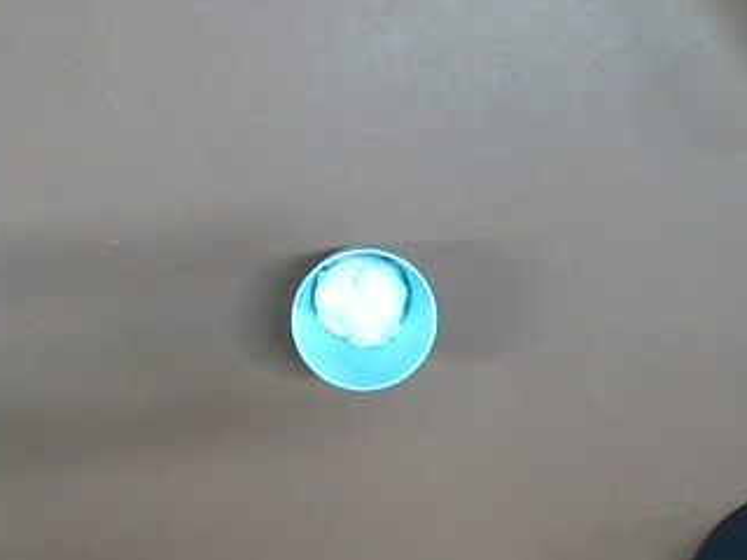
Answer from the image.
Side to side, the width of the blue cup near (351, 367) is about 3.4 inches.
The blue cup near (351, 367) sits 20.2 inches from the camera.
